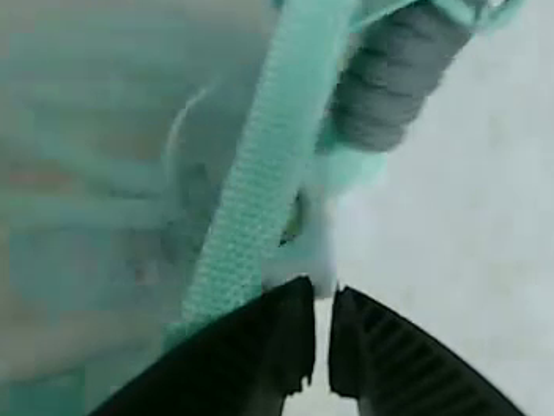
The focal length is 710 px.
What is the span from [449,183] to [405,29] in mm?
48

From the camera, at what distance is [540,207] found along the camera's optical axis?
0.513 feet

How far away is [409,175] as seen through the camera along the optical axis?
0.157 metres

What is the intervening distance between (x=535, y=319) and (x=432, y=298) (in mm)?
25

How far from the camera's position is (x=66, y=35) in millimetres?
155

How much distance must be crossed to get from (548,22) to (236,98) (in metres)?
0.071

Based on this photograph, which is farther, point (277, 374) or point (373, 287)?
point (373, 287)

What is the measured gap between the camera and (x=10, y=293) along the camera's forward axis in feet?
0.483

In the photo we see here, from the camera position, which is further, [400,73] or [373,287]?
[373,287]

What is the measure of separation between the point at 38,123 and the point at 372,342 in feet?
0.259

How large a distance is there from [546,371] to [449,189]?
4.9cm

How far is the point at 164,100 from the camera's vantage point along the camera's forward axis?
15.0 cm

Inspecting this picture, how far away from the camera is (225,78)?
155 millimetres

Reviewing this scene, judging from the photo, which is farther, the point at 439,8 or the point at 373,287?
the point at 373,287

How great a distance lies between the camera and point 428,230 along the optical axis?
6.24 inches

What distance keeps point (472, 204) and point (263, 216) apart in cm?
5.7

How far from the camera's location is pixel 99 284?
0.147 m

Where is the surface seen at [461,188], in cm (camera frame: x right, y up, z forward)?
(4.2, 0.4, 15.7)

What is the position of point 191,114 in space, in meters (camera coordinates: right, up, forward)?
(-0.018, 0.019, 0.149)

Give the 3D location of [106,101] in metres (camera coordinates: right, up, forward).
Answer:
(-0.034, 0.022, 0.148)

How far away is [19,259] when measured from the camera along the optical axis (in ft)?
0.482
